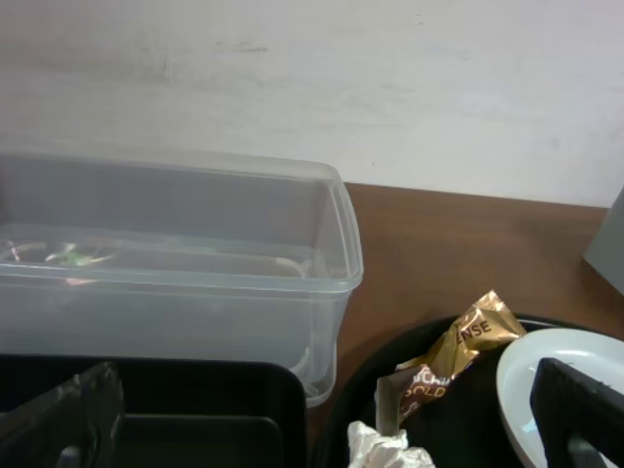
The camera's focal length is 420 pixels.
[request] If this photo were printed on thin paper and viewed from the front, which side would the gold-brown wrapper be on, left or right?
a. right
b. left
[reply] a
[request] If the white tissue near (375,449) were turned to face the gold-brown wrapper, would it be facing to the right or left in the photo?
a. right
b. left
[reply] a
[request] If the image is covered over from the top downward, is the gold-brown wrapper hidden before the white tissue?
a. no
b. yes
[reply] b
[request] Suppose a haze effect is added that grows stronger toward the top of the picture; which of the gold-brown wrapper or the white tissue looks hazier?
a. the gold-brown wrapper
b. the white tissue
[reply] a
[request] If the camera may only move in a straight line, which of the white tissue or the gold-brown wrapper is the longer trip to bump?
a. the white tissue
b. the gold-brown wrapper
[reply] b
